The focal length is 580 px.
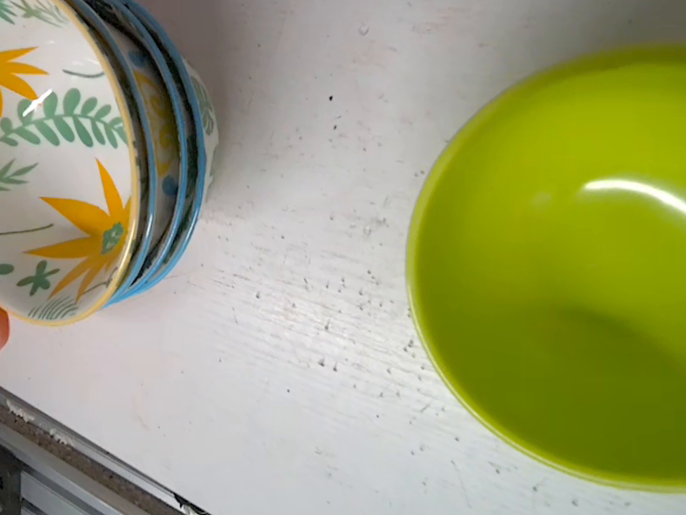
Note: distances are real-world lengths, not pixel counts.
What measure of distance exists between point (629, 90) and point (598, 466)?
0.10 metres

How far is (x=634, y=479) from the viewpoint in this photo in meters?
0.18

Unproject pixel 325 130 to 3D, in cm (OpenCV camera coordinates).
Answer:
(-0.9, -5.0, 24.9)

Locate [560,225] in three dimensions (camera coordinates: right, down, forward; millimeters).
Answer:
(69, -10, 216)

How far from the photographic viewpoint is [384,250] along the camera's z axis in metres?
0.25

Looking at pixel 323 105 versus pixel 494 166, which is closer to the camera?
pixel 494 166

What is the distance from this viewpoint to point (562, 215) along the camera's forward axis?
21.4cm

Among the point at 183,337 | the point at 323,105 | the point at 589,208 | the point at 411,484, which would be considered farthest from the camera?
the point at 183,337

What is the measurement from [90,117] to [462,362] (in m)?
0.17

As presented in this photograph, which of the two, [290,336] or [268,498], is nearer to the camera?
[290,336]

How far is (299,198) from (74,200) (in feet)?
0.33

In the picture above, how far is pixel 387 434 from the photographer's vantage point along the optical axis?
0.27 m

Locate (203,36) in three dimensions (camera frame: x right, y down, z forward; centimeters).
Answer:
(-6.4, -9.4, 25.9)

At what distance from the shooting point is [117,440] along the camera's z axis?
0.34 meters

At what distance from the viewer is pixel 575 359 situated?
217mm

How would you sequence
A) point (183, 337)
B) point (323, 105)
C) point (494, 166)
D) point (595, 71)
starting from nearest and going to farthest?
point (595, 71), point (494, 166), point (323, 105), point (183, 337)

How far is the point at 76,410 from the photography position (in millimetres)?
344

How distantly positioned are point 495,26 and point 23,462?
0.38 m

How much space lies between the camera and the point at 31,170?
0.24 m

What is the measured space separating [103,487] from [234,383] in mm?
142

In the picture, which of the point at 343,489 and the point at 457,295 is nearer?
the point at 457,295

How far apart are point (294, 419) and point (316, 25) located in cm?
16.9

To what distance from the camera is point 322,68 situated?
244 mm
